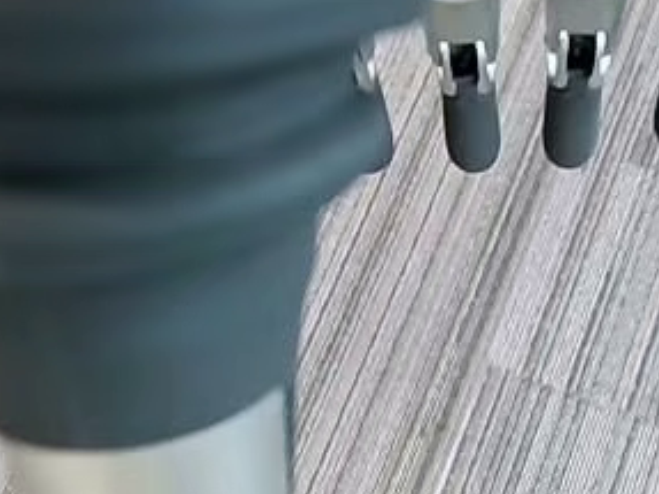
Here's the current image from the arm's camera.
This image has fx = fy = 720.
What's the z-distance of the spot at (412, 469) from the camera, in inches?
Around 23.7 inches.

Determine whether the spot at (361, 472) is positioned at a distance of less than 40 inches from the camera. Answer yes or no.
Yes.

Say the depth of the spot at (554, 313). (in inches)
Around 24.2 inches.

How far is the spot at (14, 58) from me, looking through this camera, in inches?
Around 1.8 inches.

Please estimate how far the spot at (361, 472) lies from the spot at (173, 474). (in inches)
Around 22.6 inches.

